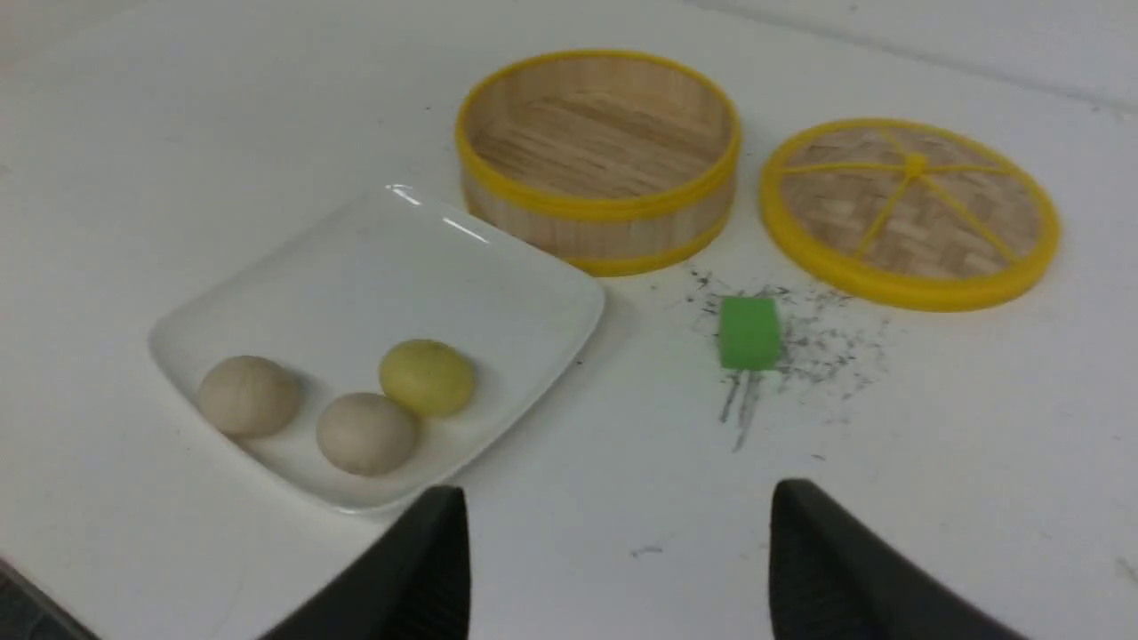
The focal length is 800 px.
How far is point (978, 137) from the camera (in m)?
0.708
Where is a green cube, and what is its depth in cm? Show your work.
Pixel: (749, 333)
Edges: (749, 297), (749, 371)
Size in pixels = 371 − 297 = 74 px
Physical size ≈ 4.7 cm
Depth = focal length × physical size / size in pixels = 800 × 4.7 / 74 = 50.8 cm
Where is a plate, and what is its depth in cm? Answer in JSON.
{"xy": [373, 258], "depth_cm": 59.9}
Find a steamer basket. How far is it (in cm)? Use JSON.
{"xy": [597, 210], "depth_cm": 55.0}
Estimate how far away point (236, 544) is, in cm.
43.9
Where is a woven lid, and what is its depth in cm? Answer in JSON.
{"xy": [908, 213], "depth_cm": 58.4}
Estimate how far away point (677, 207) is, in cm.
56.2
